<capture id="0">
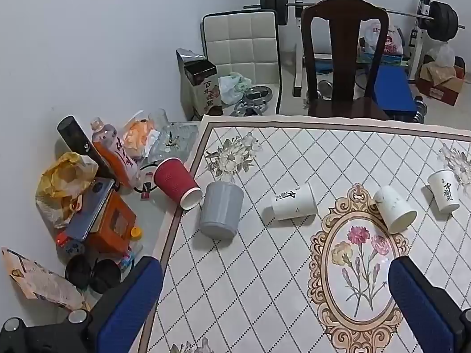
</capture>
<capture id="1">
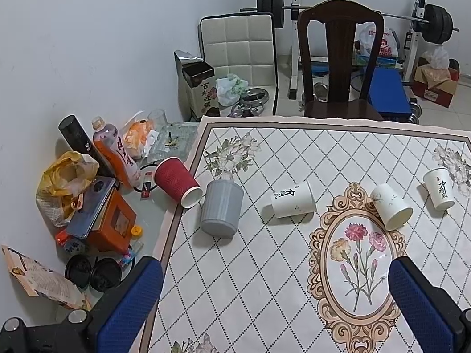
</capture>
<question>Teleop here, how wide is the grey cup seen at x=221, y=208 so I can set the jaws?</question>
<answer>~8.0 centimetres</answer>
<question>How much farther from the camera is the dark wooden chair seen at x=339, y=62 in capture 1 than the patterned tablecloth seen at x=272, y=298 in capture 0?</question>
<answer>75.6 centimetres</answer>
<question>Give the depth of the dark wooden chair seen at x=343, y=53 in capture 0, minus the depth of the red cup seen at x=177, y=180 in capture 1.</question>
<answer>59.3 centimetres</answer>
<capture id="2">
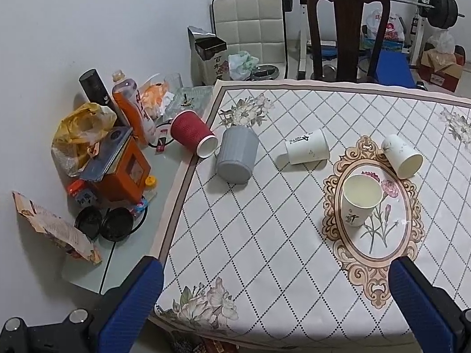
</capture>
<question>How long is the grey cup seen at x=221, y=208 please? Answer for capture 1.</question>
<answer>~12.2 centimetres</answer>
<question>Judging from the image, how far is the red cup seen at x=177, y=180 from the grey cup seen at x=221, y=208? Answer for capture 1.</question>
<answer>~14.2 centimetres</answer>
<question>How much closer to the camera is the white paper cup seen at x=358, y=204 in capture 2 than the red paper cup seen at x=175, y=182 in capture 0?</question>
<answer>14.3 centimetres</answer>
